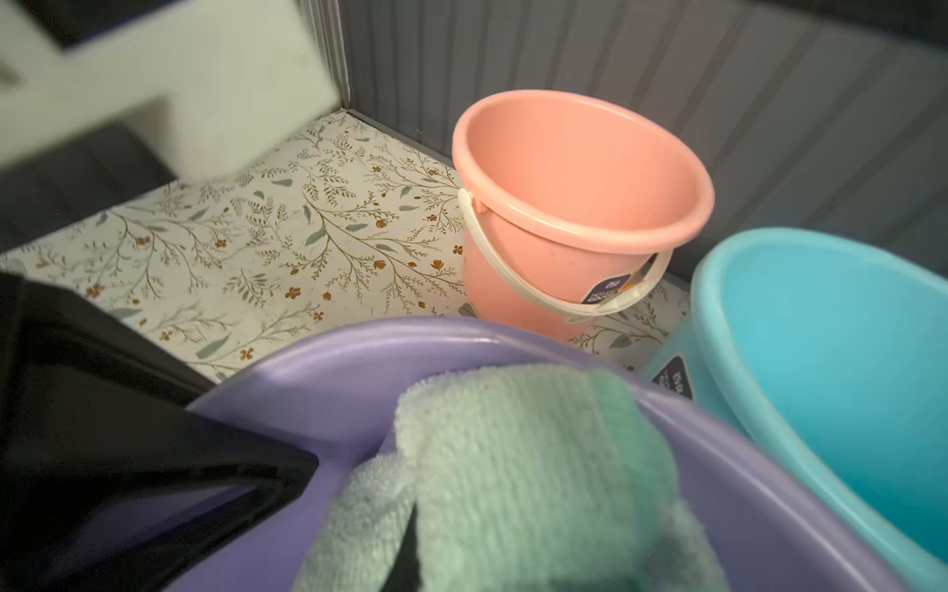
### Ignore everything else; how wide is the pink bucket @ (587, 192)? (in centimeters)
Around 19.6 cm.

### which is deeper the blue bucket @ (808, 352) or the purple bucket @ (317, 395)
The blue bucket.

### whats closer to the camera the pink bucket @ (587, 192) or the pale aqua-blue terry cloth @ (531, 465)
The pale aqua-blue terry cloth.

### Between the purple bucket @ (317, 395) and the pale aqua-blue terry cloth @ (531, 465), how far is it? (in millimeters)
Around 62 mm.

